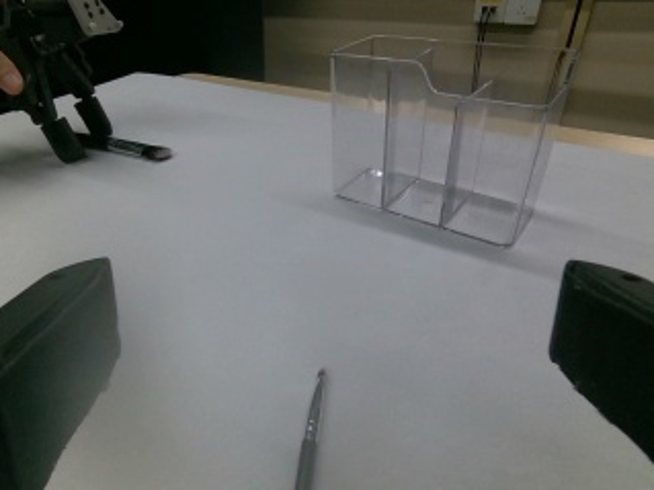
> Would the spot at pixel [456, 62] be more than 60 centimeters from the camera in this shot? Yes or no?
no
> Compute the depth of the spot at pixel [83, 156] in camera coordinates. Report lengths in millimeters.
393 millimeters
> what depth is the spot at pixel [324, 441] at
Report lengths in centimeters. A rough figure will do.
17 centimeters
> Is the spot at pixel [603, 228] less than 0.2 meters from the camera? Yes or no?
no
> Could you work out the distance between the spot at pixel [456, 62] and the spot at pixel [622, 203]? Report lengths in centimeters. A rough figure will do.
15 centimeters
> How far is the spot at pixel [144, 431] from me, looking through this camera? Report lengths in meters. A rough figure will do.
0.18 meters
